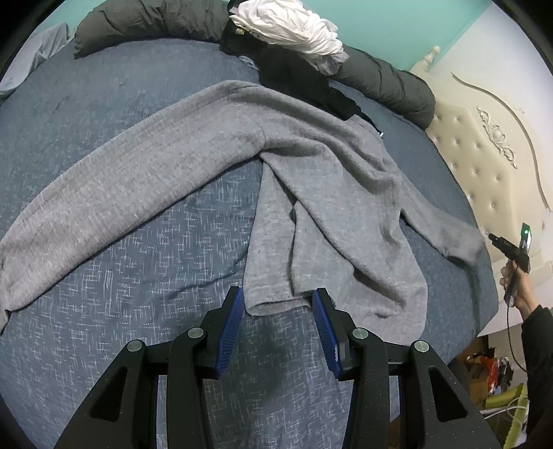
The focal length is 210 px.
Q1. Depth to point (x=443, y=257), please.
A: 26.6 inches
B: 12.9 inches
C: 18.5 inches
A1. C

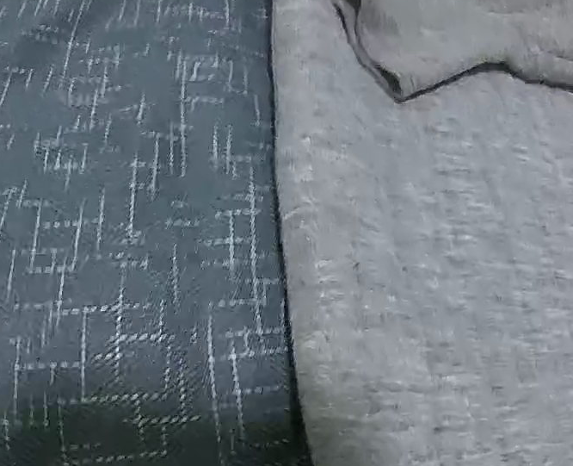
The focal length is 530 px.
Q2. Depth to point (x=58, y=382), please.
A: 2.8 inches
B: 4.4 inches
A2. B

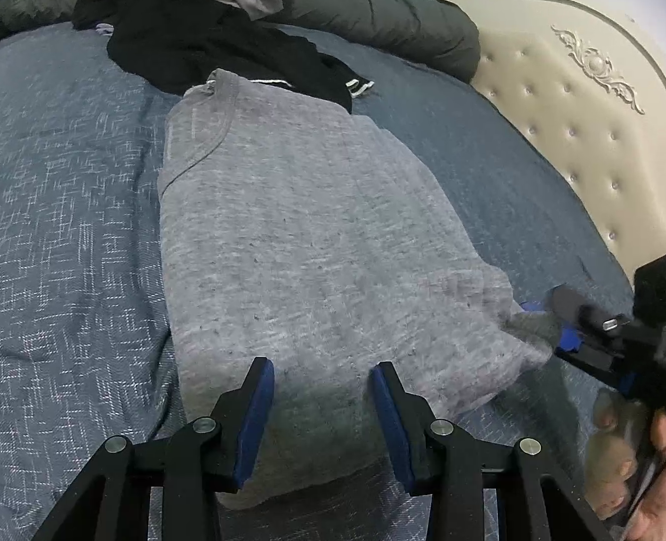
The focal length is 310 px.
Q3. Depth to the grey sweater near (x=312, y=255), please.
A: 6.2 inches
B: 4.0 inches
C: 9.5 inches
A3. A

